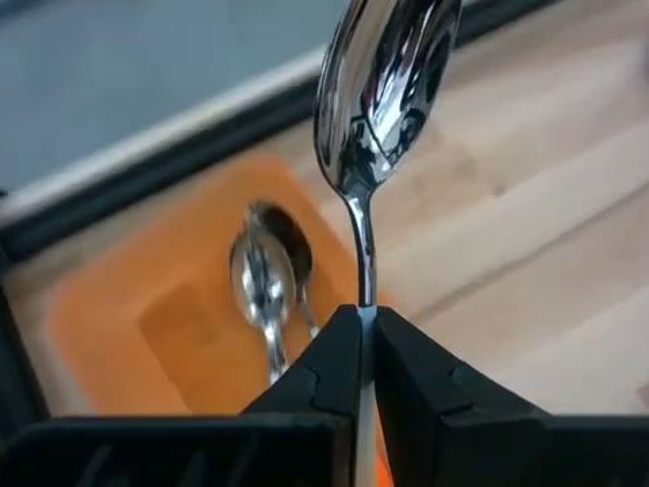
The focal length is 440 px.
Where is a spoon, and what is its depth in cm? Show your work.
Position in the image: (260, 268)
Edges: (241, 309), (294, 291)
Size in the image = √((294 − 241)² + (309 − 291)²) = 56 px
Real size ≈ 3.0 cm
Depth = focal length × real size / size in the image = 440 × 3.0 / 56 = 23.6 cm
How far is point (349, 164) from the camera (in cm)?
10.0
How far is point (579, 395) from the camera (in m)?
0.242
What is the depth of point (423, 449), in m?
0.065
